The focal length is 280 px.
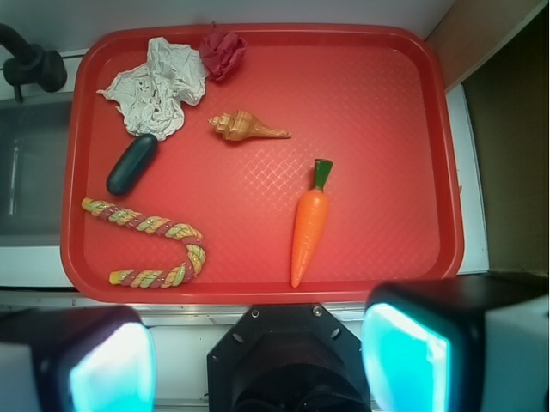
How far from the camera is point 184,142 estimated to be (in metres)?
0.293

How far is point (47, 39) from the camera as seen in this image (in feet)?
0.954

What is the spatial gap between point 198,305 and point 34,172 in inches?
9.24

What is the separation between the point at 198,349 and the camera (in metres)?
0.275

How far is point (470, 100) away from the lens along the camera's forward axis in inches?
11.87

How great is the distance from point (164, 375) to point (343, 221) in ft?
0.773

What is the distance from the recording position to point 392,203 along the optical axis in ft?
0.946

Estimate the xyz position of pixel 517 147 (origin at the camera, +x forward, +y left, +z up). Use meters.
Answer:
(0.248, -0.245, 0.060)

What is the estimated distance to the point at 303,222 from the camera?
0.875 feet

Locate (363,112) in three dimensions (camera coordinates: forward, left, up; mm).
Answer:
(298, -109, 104)

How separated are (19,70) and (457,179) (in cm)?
46.3

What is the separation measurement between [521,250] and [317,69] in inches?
10.86

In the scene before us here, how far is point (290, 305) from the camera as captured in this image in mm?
261

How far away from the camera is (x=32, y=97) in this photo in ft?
0.992

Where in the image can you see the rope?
(157, 225)
